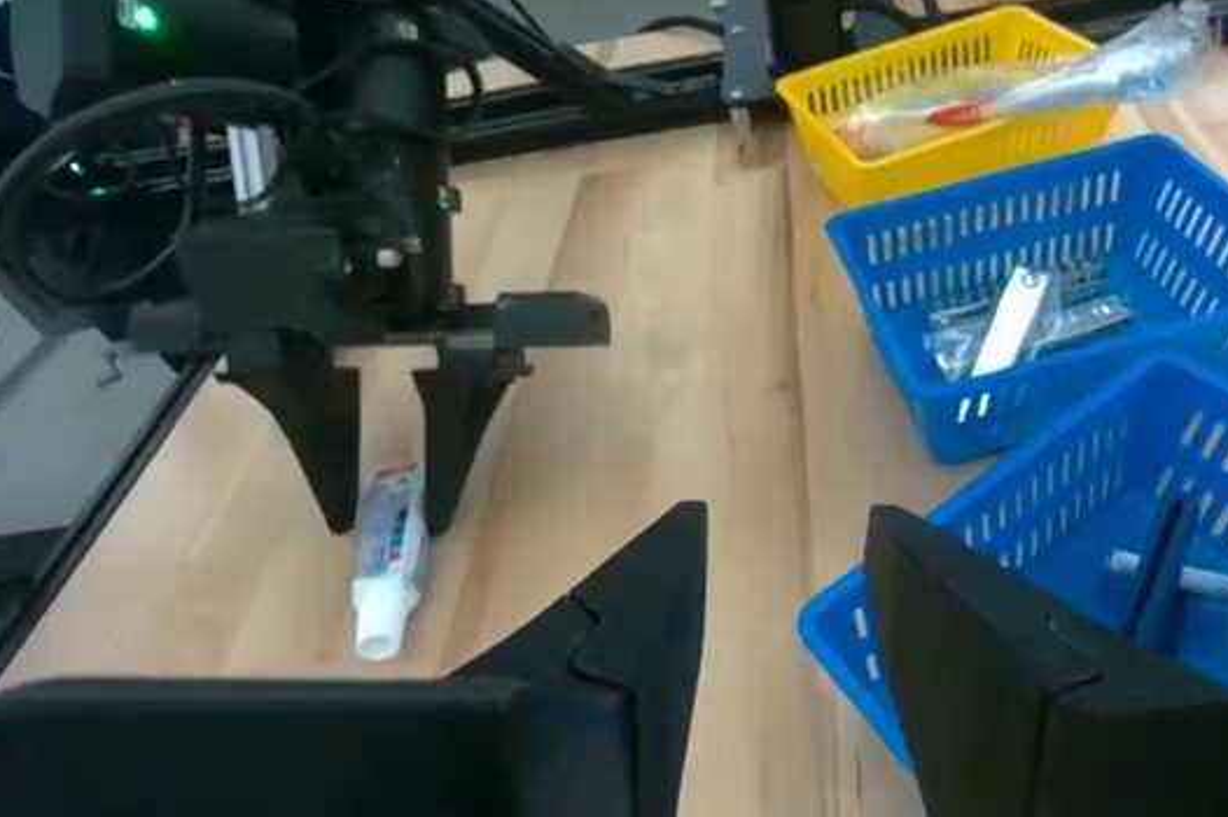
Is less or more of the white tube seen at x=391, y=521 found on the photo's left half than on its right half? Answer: more
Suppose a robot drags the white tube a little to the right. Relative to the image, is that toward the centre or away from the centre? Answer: toward the centre
